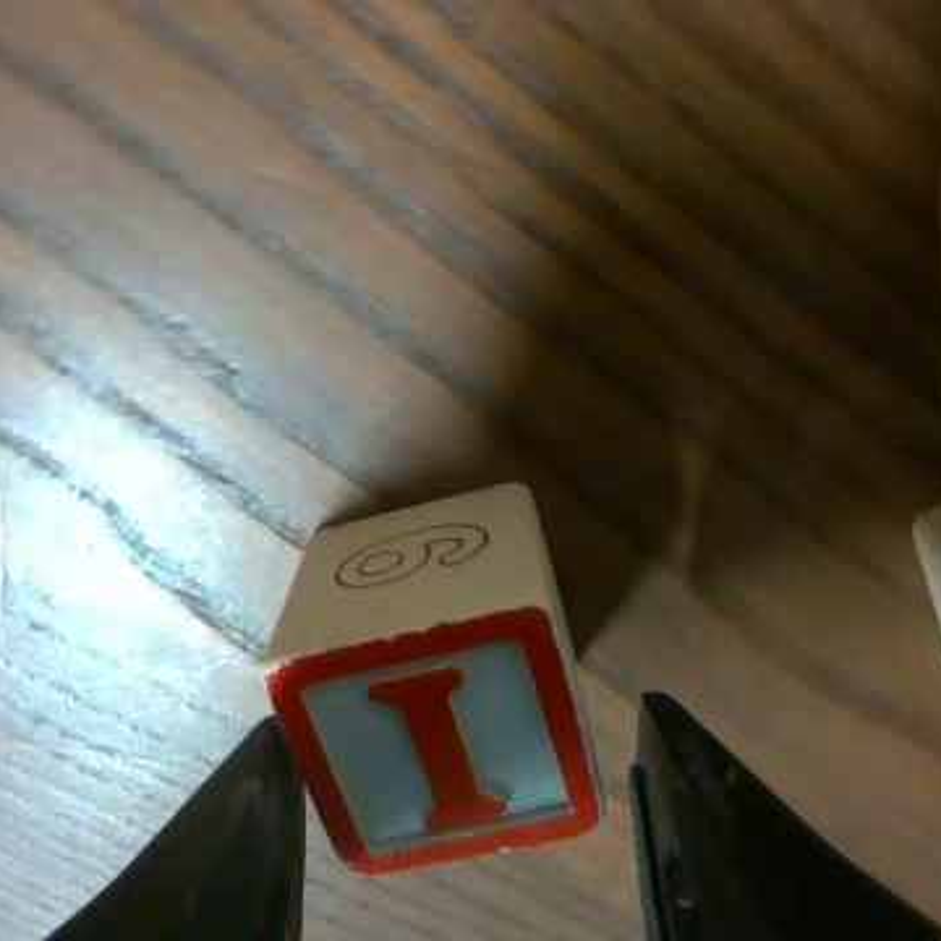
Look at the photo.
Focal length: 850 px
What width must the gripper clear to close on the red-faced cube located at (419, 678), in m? Close to 0.030 m.
